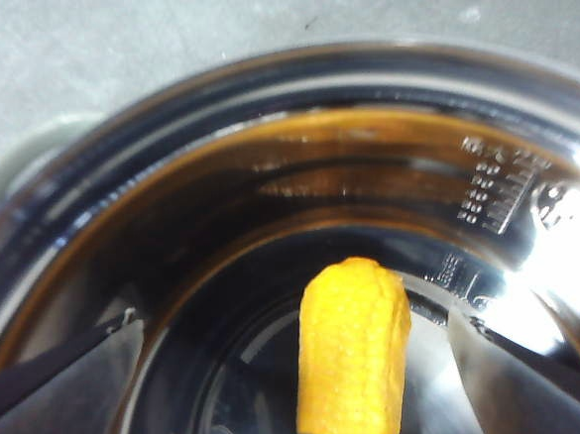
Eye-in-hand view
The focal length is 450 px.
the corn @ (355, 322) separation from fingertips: 1.1 inches
